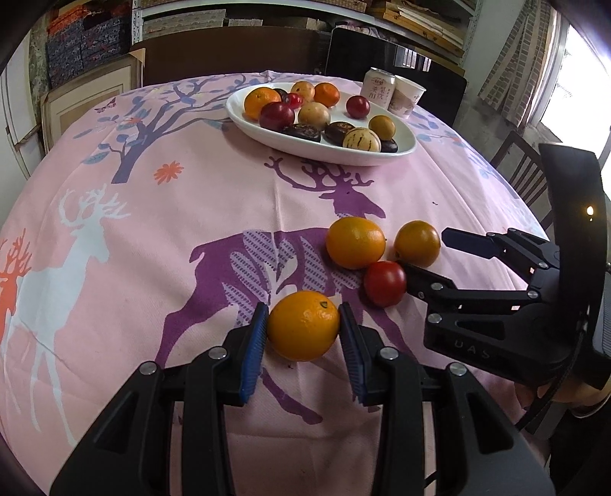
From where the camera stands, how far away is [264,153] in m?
0.228

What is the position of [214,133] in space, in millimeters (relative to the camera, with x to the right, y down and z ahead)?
(-105, -142, 242)

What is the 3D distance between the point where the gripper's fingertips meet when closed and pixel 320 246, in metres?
0.058

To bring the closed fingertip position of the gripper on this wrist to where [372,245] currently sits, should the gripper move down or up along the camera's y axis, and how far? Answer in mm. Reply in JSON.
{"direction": "up", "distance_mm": 39}

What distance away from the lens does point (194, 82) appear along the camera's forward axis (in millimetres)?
371

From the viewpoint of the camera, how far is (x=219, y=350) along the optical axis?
0.259 feet

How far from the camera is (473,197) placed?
0.266 meters

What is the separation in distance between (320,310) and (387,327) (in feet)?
0.211

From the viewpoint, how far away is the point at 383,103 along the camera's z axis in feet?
1.258

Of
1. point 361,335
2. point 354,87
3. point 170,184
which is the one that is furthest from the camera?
point 354,87

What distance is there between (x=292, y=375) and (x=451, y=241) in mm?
173

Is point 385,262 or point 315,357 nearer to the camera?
point 315,357

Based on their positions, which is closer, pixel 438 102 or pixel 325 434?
pixel 325 434

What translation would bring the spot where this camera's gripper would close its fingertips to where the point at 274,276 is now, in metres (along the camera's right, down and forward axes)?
(-0.018, -0.019, 0.023)

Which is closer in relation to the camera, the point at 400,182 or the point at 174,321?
the point at 174,321

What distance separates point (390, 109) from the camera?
1.347 ft

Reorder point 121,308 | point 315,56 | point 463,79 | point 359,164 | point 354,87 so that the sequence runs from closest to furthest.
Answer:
point 121,308, point 359,164, point 354,87, point 315,56, point 463,79

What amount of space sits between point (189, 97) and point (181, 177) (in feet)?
0.875

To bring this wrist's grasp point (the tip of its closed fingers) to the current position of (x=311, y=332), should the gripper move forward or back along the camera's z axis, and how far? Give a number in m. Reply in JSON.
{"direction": "back", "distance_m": 0.029}

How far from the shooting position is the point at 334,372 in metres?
0.121

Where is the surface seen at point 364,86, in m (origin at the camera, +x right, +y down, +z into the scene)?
(0.124, -0.330, 0.374)

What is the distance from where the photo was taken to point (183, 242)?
15.4 cm

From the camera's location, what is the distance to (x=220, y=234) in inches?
6.44

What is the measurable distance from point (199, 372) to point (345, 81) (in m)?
0.696

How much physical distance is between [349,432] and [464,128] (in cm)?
183.9

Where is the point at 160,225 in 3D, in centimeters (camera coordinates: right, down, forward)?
(-11.1, -2.0, 15.9)

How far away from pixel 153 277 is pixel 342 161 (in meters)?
0.191
